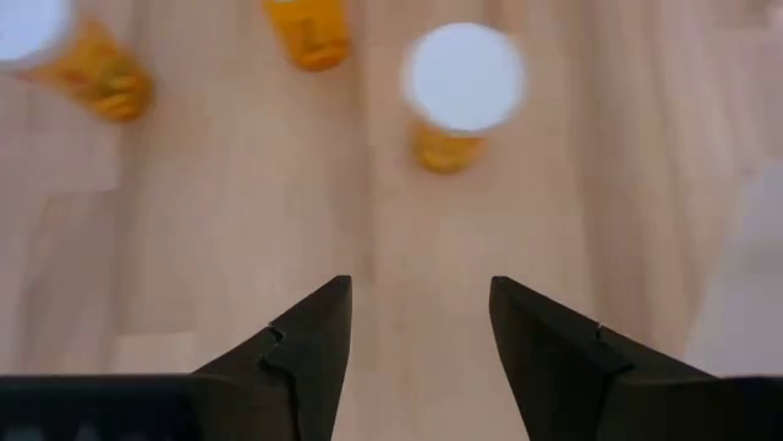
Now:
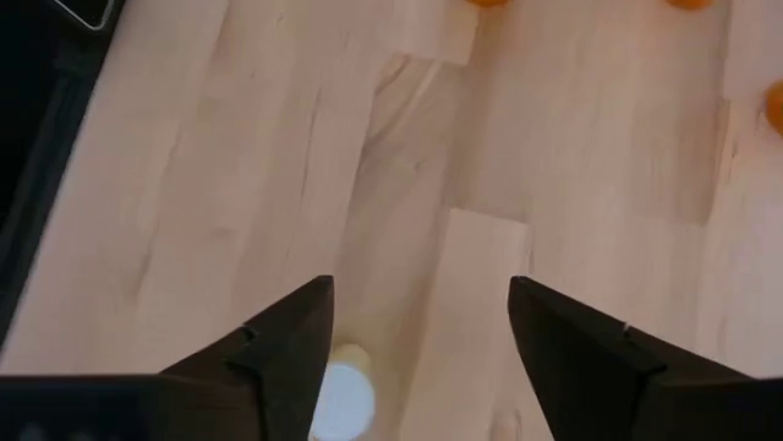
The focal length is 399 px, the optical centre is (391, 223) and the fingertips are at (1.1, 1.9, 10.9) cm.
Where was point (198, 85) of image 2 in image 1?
out of view
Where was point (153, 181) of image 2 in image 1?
out of view
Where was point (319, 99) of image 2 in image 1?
out of view
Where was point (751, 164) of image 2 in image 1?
[401, 204]
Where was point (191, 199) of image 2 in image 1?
out of view
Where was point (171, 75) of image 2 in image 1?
out of view
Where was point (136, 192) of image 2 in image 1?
out of view
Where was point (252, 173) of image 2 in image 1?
out of view
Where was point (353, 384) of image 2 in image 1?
out of view
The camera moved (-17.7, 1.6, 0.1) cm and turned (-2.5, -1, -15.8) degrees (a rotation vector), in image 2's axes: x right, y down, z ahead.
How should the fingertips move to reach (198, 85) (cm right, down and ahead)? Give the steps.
In image 1: out of view, so can't triangulate
Estimated depth ≈ 21.2 cm
Right of the camera = (x − centre x) × depth ÷ focal length = (198 − 391) × 21.2 ÷ 399 = -10.3 cm
Down from the camera = (y − centre y) × depth ÷ focal length = (85 − 223) × 21.2 ÷ 399 = -7.3 cm
Offset = (right, down, depth) − fingertips = (-10.3, -7.3, 21.2) − (1.1, 1.9, 10.9) = (-11.4, -9.2, 10.3) cm
Would closing now pinch that exact spot? no
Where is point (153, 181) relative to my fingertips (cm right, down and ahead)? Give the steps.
In image 1: out of view, so can't triangulate
Estimated depth ≈ 20.5 cm
Right of the camera ≈ -12.4 cm
Down from the camera ≈ -2.1 cm
Offset = (right, down, depth) − fingertips = (-12.4, -2.1, 20.5) − (1.1, 1.9, 10.9) = (-13.5, -4.0, 9.6) cm
Would closing now pinch that exact spot? no
